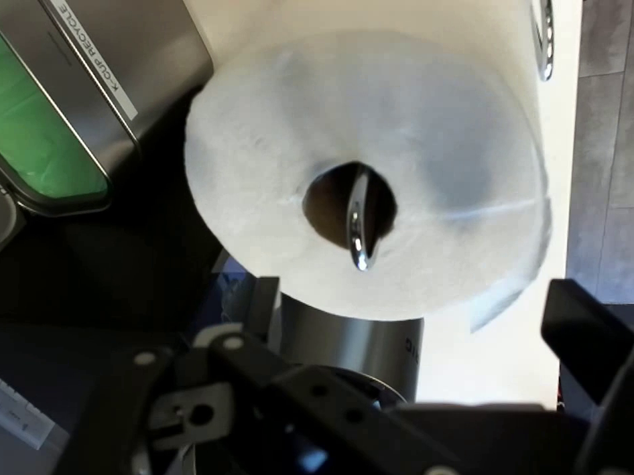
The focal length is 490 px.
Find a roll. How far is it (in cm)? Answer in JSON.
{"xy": [372, 98], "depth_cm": 16.4}
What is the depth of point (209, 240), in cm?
36.0
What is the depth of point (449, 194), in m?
0.183
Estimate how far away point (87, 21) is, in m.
0.381
